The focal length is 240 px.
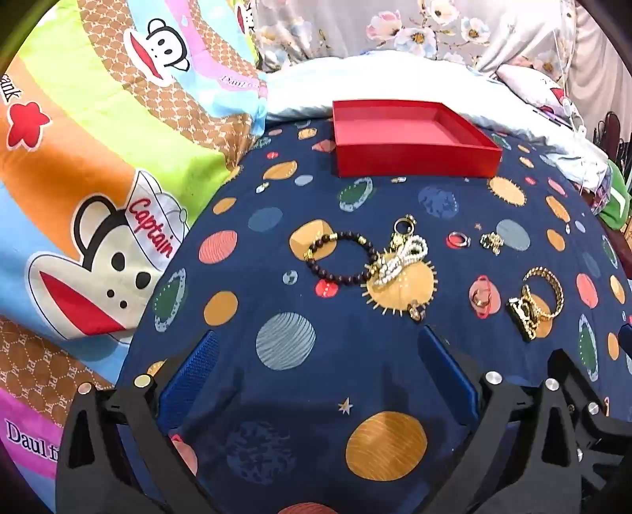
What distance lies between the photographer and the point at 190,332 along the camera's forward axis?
0.19 meters

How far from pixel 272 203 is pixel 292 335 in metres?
0.17

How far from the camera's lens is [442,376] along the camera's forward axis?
0.08 m

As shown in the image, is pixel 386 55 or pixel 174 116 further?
pixel 386 55

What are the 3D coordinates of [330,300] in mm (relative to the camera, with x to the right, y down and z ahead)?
(12, 36, 198)

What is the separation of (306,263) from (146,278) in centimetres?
18.9

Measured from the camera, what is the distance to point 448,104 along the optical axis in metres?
0.42

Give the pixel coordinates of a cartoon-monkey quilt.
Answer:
(91,166)

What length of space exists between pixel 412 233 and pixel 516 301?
0.414 feet

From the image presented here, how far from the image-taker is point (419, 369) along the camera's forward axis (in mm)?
150

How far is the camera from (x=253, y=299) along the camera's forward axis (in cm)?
20.6

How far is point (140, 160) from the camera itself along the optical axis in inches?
8.64

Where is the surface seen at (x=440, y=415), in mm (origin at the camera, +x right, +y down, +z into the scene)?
(86, 109, 125)

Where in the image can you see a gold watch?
(525,312)

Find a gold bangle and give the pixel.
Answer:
(546, 291)

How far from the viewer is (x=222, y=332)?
0.19 metres

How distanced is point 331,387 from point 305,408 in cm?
2.4

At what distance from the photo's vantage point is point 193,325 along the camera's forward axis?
0.637 feet

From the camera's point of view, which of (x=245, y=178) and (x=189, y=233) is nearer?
(x=189, y=233)

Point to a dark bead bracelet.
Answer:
[341, 257]

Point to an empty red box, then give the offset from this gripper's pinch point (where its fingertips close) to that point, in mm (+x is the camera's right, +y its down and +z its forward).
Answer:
[410, 135], offset (174, -259, 252)
